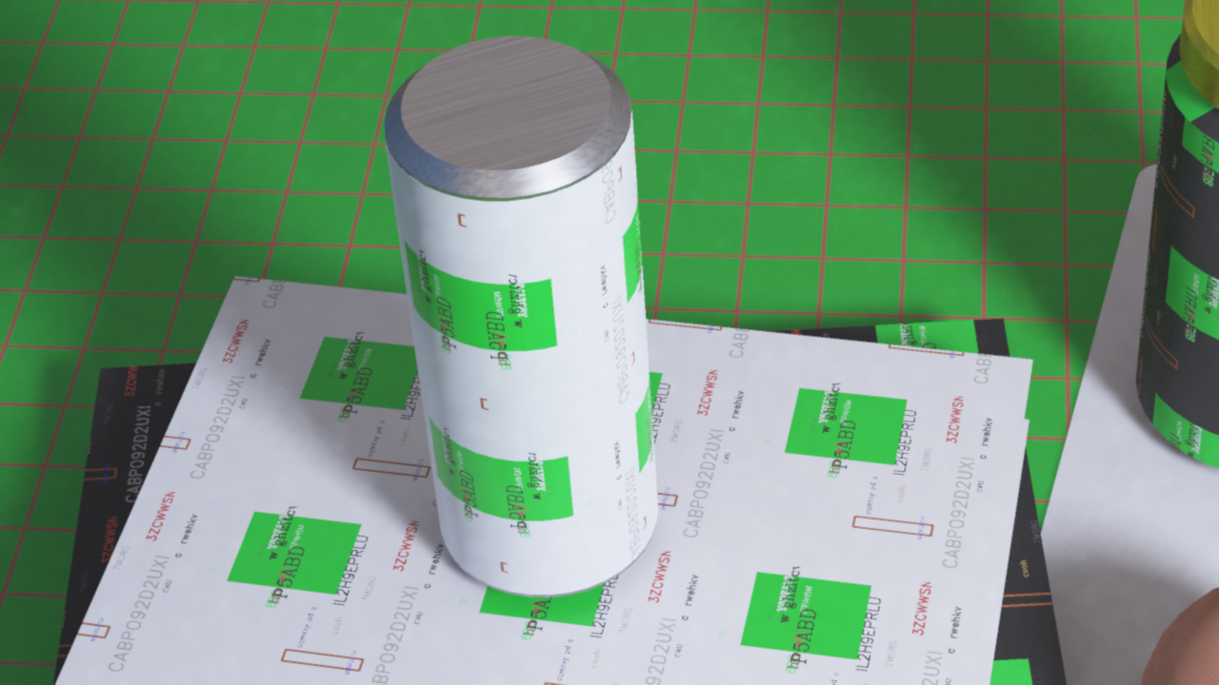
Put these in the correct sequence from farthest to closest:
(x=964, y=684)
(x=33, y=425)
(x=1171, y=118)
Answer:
1. (x=33, y=425)
2. (x=1171, y=118)
3. (x=964, y=684)

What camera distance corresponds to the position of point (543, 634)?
2.260ft

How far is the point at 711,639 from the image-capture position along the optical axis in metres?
0.685

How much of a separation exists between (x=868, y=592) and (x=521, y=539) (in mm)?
84

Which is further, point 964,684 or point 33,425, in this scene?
point 33,425

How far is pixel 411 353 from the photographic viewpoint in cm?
76.0

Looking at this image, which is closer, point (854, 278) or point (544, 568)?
point (544, 568)

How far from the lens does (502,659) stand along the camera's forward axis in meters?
0.684

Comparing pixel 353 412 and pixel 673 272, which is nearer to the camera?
pixel 353 412

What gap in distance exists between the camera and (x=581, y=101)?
2.031 feet

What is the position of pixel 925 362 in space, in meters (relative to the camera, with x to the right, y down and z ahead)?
(0.081, 0.005, 0.747)

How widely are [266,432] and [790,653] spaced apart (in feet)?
0.499

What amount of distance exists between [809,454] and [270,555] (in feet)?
0.444

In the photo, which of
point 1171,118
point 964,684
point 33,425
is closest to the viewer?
point 964,684

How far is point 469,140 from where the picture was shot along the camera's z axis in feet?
2.008

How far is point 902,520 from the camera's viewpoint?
2.324 ft

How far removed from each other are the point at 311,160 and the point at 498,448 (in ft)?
0.828

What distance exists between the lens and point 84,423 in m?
0.812

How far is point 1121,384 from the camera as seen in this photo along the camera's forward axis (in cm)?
79.9

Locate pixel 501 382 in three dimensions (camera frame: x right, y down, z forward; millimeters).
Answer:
(-24, 9, 642)

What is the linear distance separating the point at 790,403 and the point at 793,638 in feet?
0.254

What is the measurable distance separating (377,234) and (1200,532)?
258 mm

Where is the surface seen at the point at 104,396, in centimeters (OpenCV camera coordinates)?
(-13.6, 1.5, 78.8)
